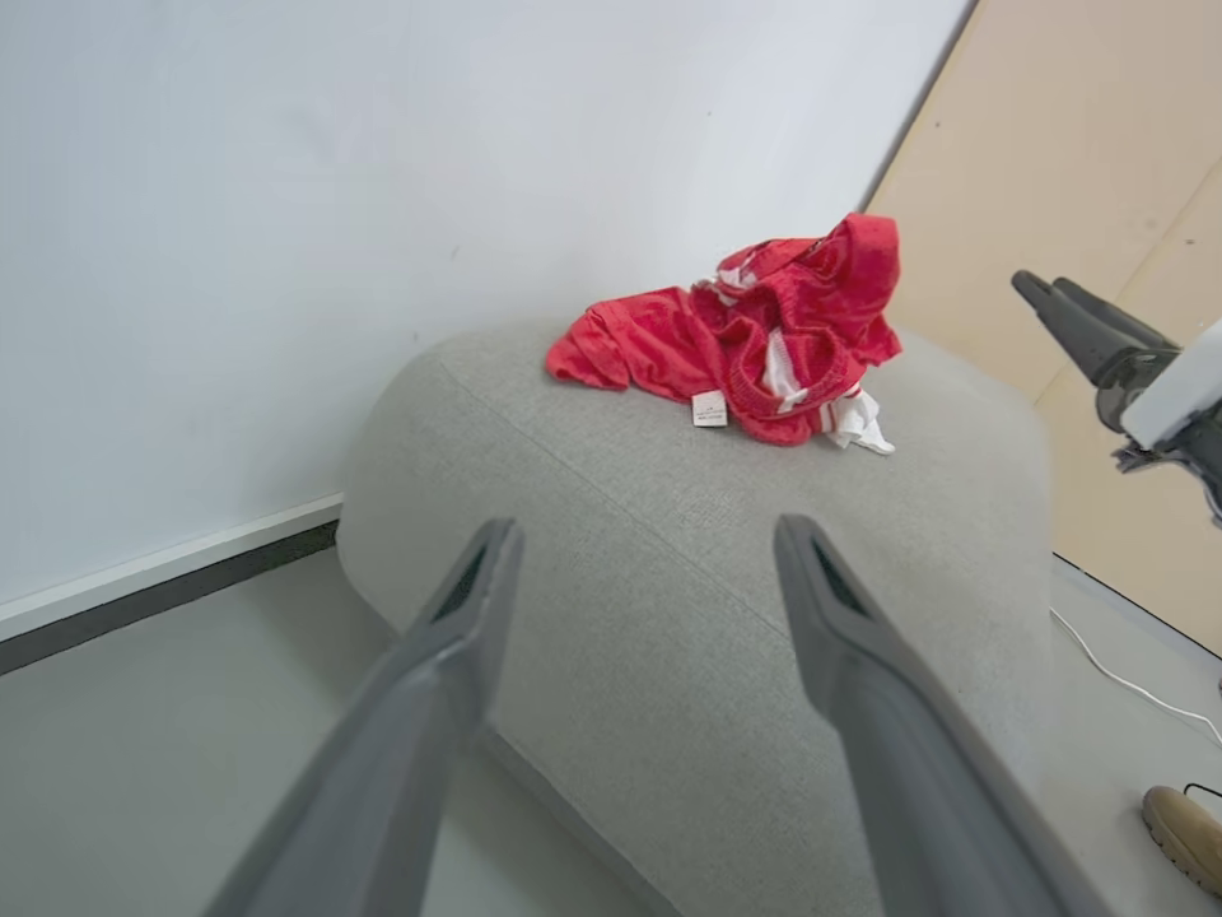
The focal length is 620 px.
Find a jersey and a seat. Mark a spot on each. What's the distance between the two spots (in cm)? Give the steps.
Jersey: at (761, 338), depth ≈ 47.4 cm
Seat: at (684, 548), depth ≈ 40.2 cm
Difference across the image ≈ 16.7 cm
Depth difference = 47.4 − 40.2 = 7.2 cm
Distance = √(difference across the image² + depth difference²) = √(16.7² + 7.2²) = 18.2 cm
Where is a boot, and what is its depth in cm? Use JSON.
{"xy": [1200, 827], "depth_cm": 76.6}
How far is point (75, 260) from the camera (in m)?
0.37
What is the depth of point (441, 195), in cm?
56.1
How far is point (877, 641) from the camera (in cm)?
7.5
